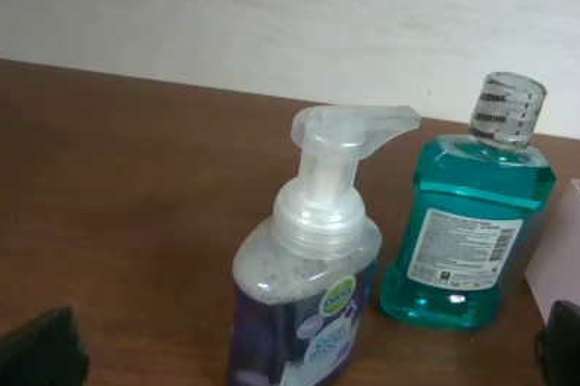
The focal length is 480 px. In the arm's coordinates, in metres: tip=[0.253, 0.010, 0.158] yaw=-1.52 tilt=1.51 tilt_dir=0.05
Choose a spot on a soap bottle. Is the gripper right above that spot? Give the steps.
Soap bottle: at (304, 269)
Where the gripper would land: below the picture
Error right in the picture ≈ 0.005 m
Error up in the picture ≈ 0.089 m
Picture right, in the arm's axes = (cos(yaw), sin(yaw)) = (cos(-1.52), sin(-1.52)) = (0.051, -0.999)
Picture up, in the arm's axes = (-sin(yaw), cos(yaw)) = (0.999, 0.051)
Move = error right × picture right + error up × picture up = 0.005 × (0.051, -0.999) + 0.089 × (0.999, 0.051) = (0.089, 0.000) m
New position = tip + move = (0.253, 0.010) + (0.089, 0.000) = (0.342, 0.010) m
Length of the move = √(0.089² + 0.000²) = 0.089 m
Lined up (within 0.02 m)? 0.089 ≥ 0.02, so no
